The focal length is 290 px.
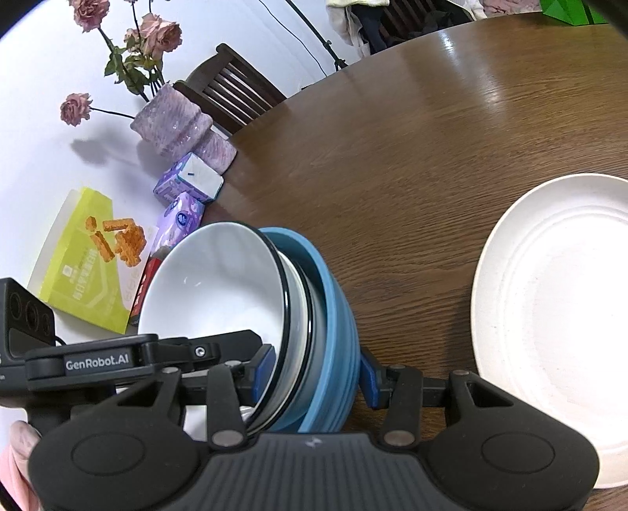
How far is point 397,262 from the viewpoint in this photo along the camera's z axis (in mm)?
258

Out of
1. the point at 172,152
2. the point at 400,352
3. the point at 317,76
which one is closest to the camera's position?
the point at 400,352

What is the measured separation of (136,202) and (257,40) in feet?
4.103

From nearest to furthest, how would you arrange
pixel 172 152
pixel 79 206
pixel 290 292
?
pixel 290 292 → pixel 79 206 → pixel 172 152

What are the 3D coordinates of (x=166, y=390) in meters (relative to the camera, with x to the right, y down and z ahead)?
(-0.045, 0.032, 0.077)

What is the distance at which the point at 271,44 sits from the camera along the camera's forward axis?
1237 millimetres

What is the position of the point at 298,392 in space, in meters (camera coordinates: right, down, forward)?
(-0.007, 0.045, 0.115)

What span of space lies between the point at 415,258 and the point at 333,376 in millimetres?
173

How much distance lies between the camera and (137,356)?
0.376 feet

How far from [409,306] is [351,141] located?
270 mm

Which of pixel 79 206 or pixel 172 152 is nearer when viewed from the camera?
pixel 79 206

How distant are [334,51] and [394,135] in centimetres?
153.1

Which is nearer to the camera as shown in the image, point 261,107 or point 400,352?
point 400,352

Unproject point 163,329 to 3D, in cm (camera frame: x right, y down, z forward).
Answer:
(-9.7, 3.0, 16.8)

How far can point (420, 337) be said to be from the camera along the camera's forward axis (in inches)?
8.47

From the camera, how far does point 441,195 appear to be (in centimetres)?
25.8

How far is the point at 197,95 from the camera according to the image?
27.56 inches

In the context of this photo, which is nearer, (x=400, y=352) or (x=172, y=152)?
(x=400, y=352)

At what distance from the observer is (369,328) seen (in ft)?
0.804

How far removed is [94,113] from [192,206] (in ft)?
1.241

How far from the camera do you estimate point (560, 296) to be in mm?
148

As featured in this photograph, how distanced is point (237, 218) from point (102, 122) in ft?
1.504

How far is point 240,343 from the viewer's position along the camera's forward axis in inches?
6.07
